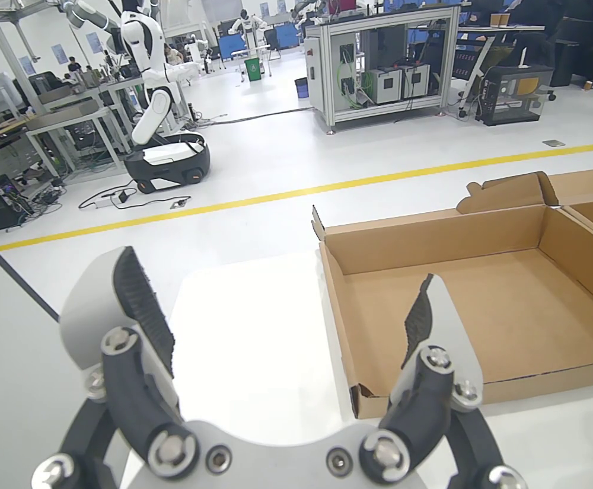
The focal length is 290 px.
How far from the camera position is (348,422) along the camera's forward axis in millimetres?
270

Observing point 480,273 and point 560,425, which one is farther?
point 480,273

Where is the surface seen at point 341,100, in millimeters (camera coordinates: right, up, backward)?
(451, 1437, -2928)

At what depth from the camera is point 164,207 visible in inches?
87.62

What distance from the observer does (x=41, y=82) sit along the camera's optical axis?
323.6 centimetres

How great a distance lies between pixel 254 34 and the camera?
5.874 m

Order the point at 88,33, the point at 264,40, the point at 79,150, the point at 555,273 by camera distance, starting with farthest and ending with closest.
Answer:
the point at 264,40, the point at 88,33, the point at 79,150, the point at 555,273

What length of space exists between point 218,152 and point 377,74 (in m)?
1.721

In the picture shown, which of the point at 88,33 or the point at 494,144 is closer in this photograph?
the point at 494,144

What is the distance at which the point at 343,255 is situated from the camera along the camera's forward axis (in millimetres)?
417

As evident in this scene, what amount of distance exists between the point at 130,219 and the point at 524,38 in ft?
12.126

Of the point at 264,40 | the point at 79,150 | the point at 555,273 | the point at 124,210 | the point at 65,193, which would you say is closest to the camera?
the point at 555,273

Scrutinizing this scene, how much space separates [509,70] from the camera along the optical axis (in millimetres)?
2427

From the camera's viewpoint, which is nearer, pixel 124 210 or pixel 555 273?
pixel 555 273

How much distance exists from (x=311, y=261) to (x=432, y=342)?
0.388 metres

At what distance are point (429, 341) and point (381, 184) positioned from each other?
205.6 centimetres

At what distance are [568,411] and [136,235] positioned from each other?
7.244ft

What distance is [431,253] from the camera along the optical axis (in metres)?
0.417

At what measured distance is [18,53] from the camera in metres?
3.190

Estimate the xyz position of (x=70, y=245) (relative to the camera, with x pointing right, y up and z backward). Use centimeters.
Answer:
(-165.7, -0.2, -194.3)

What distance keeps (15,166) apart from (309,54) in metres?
3.432

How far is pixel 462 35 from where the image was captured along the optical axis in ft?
9.152

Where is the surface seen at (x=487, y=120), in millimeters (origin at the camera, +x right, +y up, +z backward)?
(1709, 1114, -2624)
